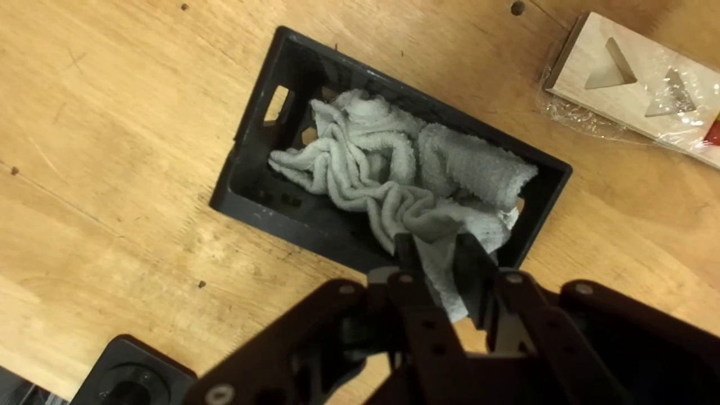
Prompt: How far does the crumpled grey towel at <343, 174> lie from the point of view of this shot?
Response: Maybe 22.2 cm.

Prompt: What's the depth of the spot at pixel <508, 215> in this frame?
Response: About 19.3 cm.

Prompt: How far off is the box at <273, 221> from whoever took this picture?
Response: The camera is 17.1 cm from the box at <273, 221>.

